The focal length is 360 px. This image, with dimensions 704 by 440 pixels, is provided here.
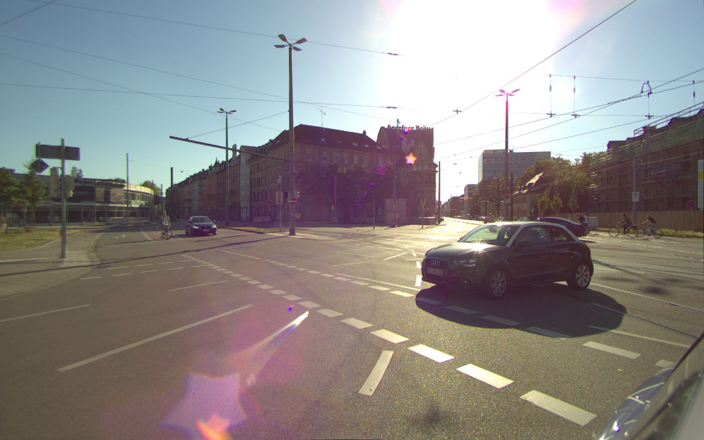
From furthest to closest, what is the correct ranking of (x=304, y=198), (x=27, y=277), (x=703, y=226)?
(x=304, y=198) > (x=703, y=226) > (x=27, y=277)

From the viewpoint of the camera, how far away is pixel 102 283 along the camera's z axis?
8.46 meters

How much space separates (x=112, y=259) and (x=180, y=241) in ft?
25.3

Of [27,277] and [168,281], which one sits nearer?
[168,281]

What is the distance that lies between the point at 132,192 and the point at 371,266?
79.1m

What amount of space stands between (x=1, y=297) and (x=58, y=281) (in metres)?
2.00

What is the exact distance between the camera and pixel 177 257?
14.0 metres

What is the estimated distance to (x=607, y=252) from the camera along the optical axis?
14.4 metres

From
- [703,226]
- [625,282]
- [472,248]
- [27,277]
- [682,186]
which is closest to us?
[472,248]

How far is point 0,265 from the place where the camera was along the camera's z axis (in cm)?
1137

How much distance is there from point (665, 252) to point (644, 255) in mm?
1709

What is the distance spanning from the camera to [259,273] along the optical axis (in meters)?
9.53

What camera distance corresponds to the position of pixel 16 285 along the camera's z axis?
8341mm

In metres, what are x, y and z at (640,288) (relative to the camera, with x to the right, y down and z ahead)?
(6.17, 1.47, 7.67)

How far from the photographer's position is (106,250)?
16.8m

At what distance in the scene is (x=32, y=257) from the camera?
13348mm

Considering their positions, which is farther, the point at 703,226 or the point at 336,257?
the point at 703,226

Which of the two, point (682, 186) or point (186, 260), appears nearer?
point (186, 260)

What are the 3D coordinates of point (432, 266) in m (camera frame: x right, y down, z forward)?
(1.66, 0.95, 7.10)

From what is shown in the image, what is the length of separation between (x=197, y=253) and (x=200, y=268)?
459 centimetres

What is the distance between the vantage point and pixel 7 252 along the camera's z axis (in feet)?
48.5

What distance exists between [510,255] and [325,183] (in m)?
60.0

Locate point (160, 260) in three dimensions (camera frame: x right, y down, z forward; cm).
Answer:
(-657, 153, 1280)
